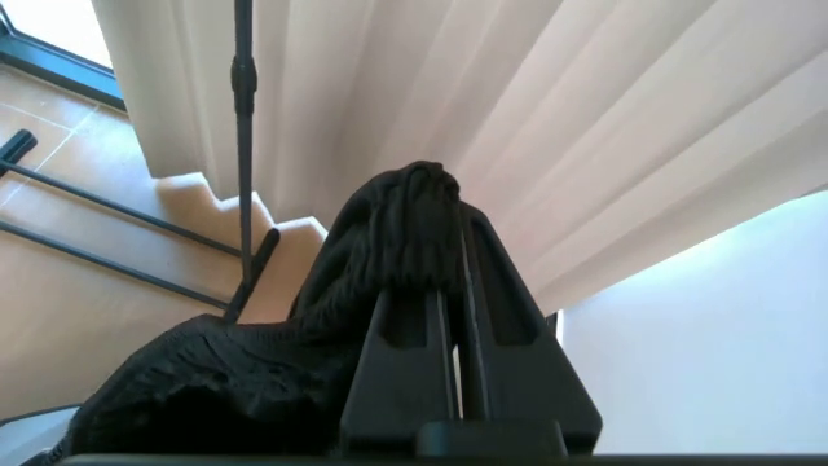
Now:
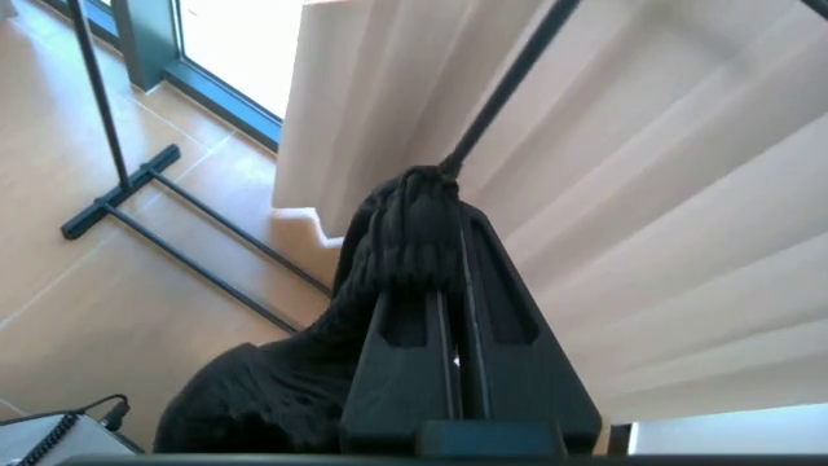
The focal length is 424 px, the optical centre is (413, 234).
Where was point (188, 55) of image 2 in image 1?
[18, 28]
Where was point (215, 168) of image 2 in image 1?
[82, 148]
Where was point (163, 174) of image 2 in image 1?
[19, 164]
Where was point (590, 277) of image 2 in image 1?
[468, 173]
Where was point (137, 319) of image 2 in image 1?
[21, 318]
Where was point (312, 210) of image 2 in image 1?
[199, 175]
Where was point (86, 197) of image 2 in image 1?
out of view
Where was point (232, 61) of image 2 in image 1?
[68, 26]
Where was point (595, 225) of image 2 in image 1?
[455, 116]
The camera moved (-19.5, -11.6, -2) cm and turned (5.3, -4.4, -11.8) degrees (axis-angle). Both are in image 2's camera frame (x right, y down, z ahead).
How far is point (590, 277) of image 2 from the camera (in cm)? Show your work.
Match in image 1: (468, 173)
Lens distortion: small
Without the rotation = (468, 173) rotated by (-5.3, 4.4, 11.8) degrees = (508, 228)
Shift in x = 508 − 590 = -82 px
Pixels from centre = 508 − 413 = 95 px
Depth = (focal length × move right − pixels from centre × move ahead) ÷ shift = (424 × (-19.5) − 95 × (-2)) ÷ (-82) = (-8268 − (-190)) ÷ (-82) = -8078 ÷ (-82) = 98.5 cm
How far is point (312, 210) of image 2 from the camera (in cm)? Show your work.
Match in image 1: (199, 175)
Lens distortion: small
Without the rotation = (199, 175) rotated by (-5.3, 4.4, 11.8) degrees = (252, 178)
Shift in x = 252 − 312 = -60 px
Pixels from centre = 252 − 413 = -161 px
Depth = (focal length × move right − pixels from centre × move ahead) ÷ shift = (424 × (-19.5) − (-161) × (-2)) ÷ (-60) = (-8268 − 322) ÷ (-60) = -8590 ÷ (-60) = 143.2 cm
